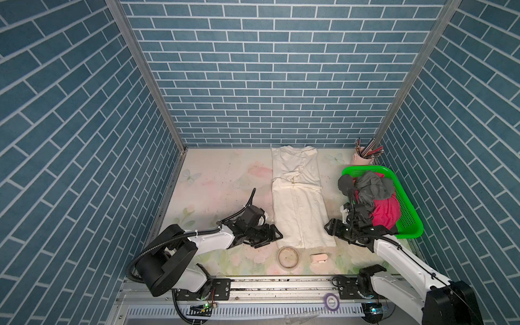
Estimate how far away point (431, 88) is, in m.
0.826
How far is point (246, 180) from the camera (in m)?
1.095
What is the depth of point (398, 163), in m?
1.029
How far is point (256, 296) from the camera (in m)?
0.743
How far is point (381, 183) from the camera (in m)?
0.923
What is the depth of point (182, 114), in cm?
108.7
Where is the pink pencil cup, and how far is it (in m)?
(357, 159), 1.062 m
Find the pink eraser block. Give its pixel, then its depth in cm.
(322, 258), 80.7 cm
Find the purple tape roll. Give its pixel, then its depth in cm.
(327, 297), 72.9 cm
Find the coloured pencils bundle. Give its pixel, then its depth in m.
(368, 150), 1.077 m
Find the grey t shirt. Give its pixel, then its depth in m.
(373, 186), 0.909 m
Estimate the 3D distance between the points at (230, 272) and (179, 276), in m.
0.383
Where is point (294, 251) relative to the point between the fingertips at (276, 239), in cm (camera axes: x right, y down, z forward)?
7.5, 4.4, -1.5
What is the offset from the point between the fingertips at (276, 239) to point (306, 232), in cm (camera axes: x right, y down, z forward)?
14.0, -1.5, 4.8
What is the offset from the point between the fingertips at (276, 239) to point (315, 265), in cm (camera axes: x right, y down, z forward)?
15.8, 9.2, -3.5
